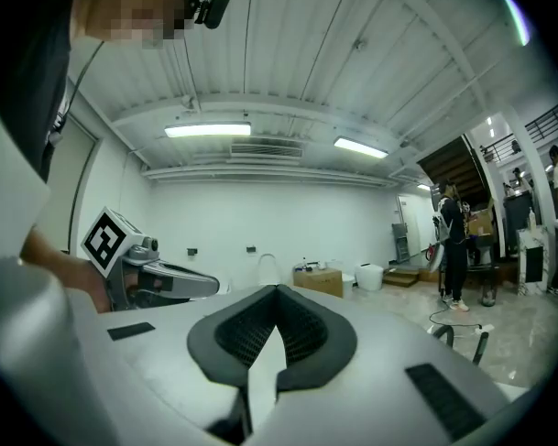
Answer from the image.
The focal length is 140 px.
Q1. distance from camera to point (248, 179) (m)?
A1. 2.81

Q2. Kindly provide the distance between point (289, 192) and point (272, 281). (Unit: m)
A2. 1.84

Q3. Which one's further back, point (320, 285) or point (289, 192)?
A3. point (289, 192)

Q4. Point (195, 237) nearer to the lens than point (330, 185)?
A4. Yep

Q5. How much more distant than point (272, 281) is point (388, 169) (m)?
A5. 0.74

